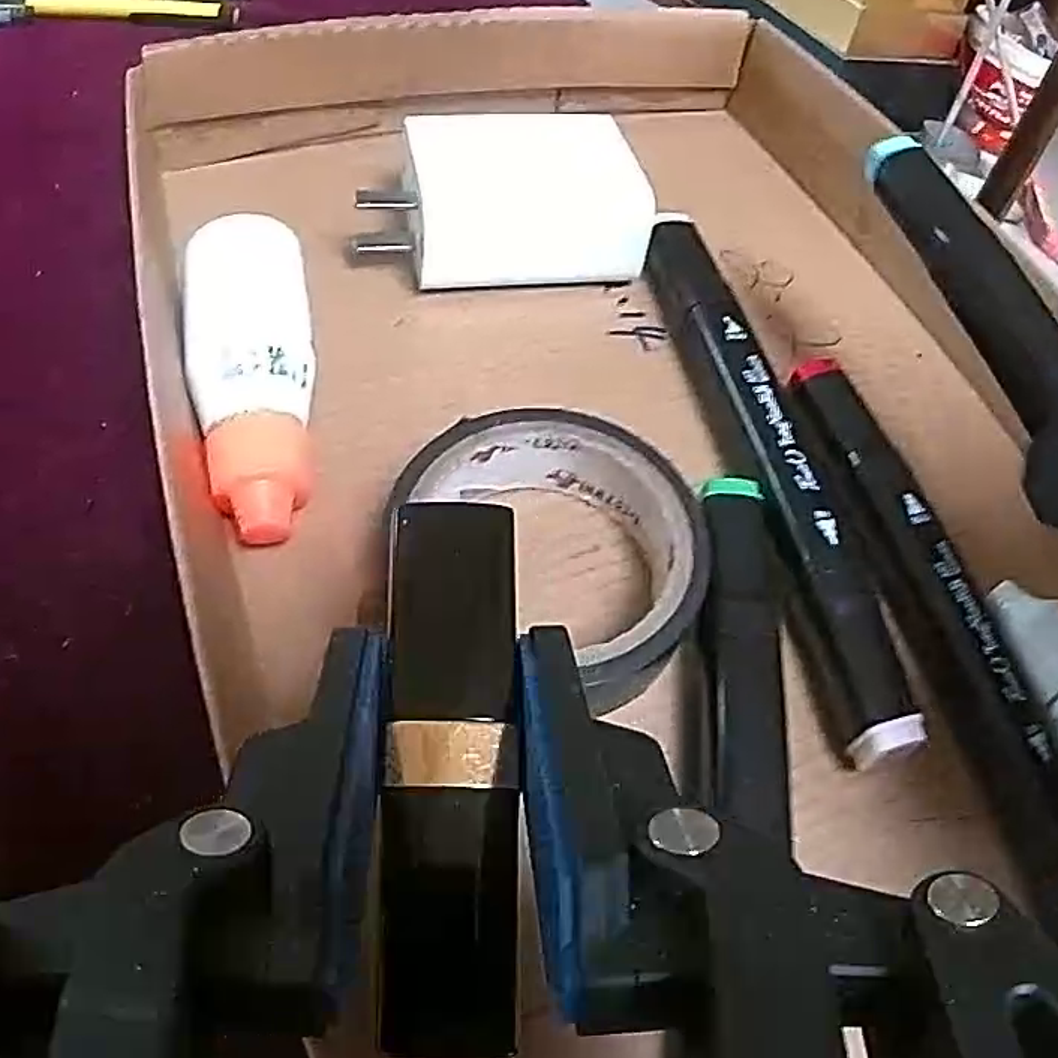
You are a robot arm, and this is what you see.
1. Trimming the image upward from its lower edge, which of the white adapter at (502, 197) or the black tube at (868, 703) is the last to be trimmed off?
the white adapter
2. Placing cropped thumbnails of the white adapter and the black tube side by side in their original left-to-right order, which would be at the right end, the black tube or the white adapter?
the black tube
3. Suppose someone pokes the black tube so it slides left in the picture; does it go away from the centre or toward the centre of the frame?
toward the centre
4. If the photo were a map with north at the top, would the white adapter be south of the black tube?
no
